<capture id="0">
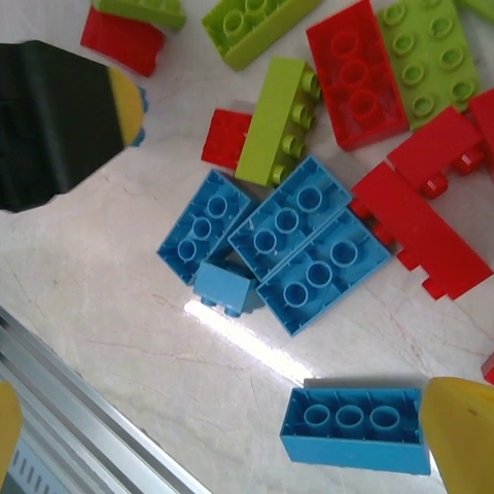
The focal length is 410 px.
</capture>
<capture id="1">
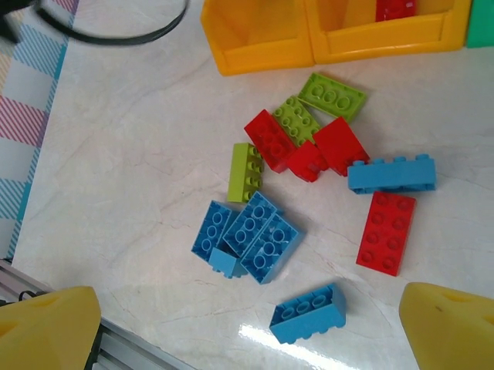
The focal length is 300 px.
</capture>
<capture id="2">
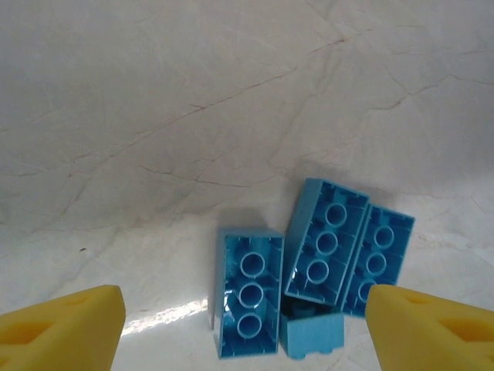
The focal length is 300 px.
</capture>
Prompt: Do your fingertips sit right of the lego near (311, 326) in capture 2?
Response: nope

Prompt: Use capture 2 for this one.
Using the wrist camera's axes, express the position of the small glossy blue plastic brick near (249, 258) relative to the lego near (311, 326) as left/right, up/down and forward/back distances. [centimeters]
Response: left: 3.1 cm, up: 3.3 cm, forward: 0.5 cm

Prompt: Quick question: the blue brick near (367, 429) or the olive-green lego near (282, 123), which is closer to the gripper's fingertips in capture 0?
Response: the blue brick

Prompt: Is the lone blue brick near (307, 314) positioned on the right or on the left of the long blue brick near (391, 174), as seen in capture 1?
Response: left

